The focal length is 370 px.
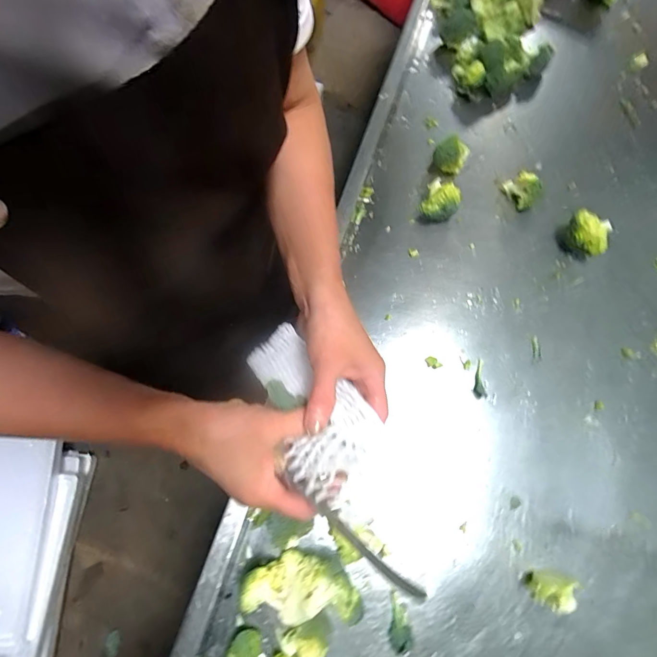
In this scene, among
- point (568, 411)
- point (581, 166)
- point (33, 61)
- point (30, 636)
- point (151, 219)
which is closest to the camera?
point (33, 61)

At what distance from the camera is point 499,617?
41.1cm

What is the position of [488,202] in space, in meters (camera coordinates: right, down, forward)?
(0.248, -0.195, 0.575)

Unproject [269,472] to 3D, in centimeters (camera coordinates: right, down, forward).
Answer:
(-4.4, 10.8, 27.8)

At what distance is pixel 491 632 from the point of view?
0.407 meters

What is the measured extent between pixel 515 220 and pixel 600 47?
0.436 metres

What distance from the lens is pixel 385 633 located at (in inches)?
15.91

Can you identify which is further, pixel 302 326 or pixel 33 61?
pixel 302 326

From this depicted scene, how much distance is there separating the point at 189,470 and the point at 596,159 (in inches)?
51.43

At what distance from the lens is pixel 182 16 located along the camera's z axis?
0.184 meters

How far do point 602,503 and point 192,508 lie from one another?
109.6cm

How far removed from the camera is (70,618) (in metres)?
1.036

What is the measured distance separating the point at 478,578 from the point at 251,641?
0.839 feet

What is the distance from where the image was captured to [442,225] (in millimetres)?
562

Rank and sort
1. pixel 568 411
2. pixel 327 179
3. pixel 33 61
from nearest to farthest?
1. pixel 33 61
2. pixel 327 179
3. pixel 568 411

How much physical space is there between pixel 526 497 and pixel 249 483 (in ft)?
1.176

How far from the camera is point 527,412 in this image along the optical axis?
0.480m

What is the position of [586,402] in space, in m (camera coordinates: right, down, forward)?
(0.339, 0.097, 0.487)

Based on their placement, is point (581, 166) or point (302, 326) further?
point (581, 166)

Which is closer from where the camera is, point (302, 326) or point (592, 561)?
point (302, 326)

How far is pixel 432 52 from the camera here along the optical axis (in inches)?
26.34

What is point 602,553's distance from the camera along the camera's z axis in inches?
17.14

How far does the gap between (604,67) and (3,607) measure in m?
1.774
